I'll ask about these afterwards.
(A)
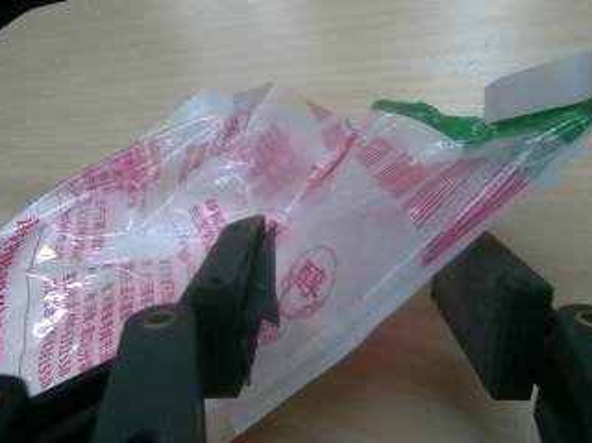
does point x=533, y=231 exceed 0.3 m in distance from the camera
No.
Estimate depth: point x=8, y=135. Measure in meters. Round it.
Approximately 0.32 m.
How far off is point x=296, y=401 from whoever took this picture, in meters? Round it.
Approximately 0.13 m.
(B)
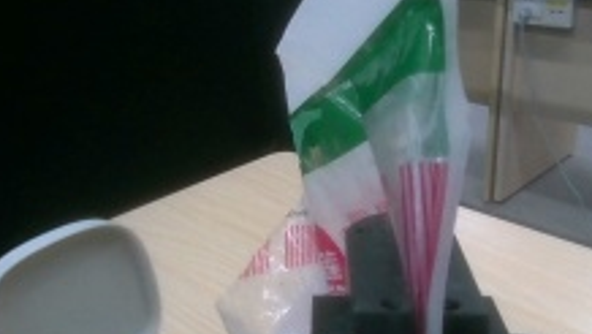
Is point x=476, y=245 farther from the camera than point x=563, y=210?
No.
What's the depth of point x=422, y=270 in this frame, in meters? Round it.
Approximately 0.09 m.
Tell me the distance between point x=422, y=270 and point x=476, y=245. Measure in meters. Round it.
Approximately 0.48 m.
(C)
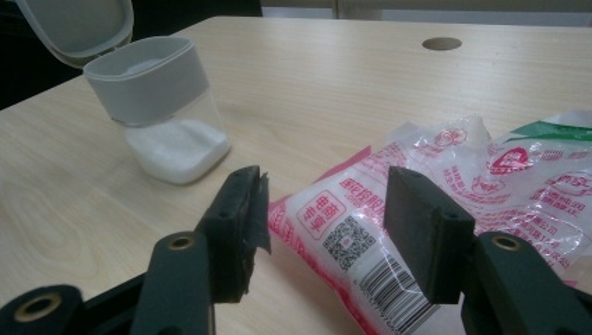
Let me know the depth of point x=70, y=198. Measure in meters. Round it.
Approximately 0.28 m.
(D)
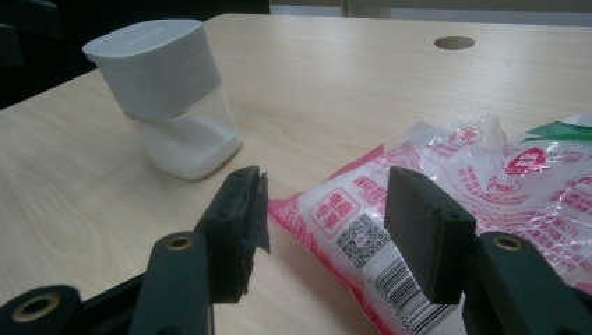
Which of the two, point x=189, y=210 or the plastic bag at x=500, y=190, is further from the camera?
Point x=189, y=210.
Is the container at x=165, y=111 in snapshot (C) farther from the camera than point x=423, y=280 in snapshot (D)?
Yes.
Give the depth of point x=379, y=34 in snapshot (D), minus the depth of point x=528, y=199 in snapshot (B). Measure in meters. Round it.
-1.42 m.
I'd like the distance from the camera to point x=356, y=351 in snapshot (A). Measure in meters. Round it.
Approximately 0.13 m.
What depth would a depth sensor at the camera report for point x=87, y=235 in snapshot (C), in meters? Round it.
Approximately 0.24 m.
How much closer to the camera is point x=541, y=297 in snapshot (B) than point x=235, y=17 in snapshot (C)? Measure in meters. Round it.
0.22 m.
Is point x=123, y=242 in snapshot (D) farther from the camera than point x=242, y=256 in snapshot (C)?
Yes.
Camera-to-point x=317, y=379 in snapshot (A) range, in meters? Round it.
Approximately 0.13 m.
